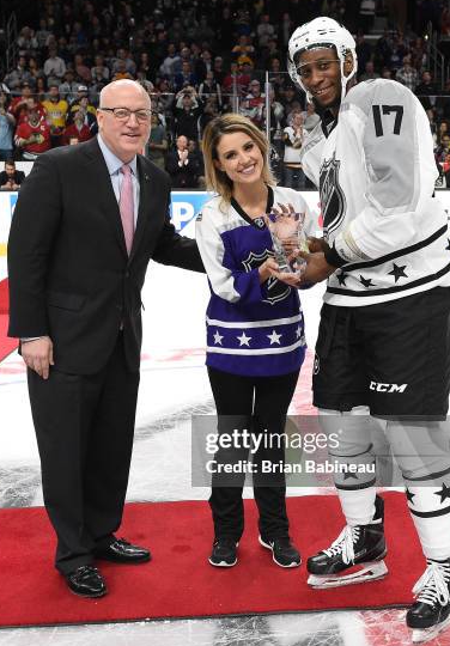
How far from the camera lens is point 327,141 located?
2.53m

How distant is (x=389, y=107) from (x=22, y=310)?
1.24 m

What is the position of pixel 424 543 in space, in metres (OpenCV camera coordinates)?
(0.59, 0.65, 2.52)

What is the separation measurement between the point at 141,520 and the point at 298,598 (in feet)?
2.70

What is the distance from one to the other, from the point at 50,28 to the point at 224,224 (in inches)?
580

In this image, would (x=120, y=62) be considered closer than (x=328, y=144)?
No

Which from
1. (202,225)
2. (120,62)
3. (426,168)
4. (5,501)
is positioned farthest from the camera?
(120,62)

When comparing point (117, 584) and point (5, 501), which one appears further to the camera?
point (5, 501)

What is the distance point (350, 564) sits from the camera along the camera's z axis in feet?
9.11

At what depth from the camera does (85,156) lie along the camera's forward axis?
8.86ft

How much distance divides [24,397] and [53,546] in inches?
75.6

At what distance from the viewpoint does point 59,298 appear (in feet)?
8.84

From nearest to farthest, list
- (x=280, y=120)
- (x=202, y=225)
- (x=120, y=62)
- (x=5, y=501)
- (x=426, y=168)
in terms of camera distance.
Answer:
(x=426, y=168) < (x=202, y=225) < (x=5, y=501) < (x=280, y=120) < (x=120, y=62)

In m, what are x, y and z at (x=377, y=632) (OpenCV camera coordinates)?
(0.44, 0.89, 2.47)

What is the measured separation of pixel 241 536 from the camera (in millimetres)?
3002

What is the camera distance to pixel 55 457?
277cm

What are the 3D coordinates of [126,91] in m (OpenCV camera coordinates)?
(-0.30, -0.71, 2.64)

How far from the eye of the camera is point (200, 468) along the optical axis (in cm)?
366

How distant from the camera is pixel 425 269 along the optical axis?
7.92 feet

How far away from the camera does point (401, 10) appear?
19.7 meters

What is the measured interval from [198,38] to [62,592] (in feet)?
47.9

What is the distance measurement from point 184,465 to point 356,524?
121 cm

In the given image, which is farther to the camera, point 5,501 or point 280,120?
point 280,120
